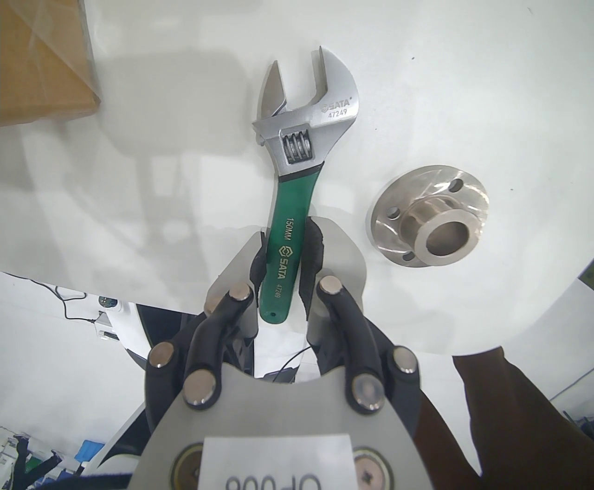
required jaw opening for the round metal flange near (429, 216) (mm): 57
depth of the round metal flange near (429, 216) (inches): 3.7
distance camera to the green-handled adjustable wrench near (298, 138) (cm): 9.7
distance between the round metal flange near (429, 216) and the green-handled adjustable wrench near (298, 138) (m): 0.067
